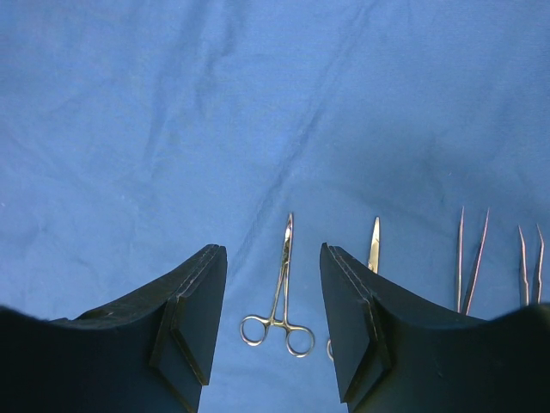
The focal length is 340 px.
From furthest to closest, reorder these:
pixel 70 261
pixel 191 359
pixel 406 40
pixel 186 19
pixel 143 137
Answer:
pixel 70 261 > pixel 143 137 > pixel 186 19 > pixel 406 40 > pixel 191 359

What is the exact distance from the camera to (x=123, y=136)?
27.4 cm

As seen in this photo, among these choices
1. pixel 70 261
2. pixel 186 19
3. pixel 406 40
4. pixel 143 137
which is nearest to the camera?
pixel 406 40

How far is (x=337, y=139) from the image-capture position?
0.239 m

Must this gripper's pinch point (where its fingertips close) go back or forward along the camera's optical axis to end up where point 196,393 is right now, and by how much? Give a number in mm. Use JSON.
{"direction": "back", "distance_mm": 50}

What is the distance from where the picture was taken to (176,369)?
7.9 centimetres

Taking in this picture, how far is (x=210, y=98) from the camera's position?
0.827ft

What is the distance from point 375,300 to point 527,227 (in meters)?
0.203

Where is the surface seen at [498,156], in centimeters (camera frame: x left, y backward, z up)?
(-14.7, -21.9, 3.2)

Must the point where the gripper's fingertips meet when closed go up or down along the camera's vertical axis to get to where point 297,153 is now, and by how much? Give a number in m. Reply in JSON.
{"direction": "up", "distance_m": 0.056}

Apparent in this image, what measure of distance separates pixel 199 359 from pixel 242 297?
0.184m

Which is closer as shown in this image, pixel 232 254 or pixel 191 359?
pixel 191 359

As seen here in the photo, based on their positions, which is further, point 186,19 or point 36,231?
point 36,231

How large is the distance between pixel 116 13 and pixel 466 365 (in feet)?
0.994

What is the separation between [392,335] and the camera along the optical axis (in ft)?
0.205

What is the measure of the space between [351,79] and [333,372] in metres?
0.232

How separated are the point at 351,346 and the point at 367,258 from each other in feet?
0.551

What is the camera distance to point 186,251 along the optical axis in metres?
0.286

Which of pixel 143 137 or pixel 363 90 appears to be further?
pixel 143 137

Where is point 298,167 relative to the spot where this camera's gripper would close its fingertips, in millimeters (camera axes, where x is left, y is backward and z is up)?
(-22, -101, 47)

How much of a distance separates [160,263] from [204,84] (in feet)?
0.507

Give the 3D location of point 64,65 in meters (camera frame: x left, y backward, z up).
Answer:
(0.170, -0.272, 0.113)

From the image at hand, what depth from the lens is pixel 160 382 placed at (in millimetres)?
68

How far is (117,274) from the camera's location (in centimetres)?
30.7

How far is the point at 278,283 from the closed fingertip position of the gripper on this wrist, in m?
0.133

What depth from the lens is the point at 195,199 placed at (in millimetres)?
273

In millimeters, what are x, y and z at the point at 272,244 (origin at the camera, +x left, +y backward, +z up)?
(0, -268, -31)
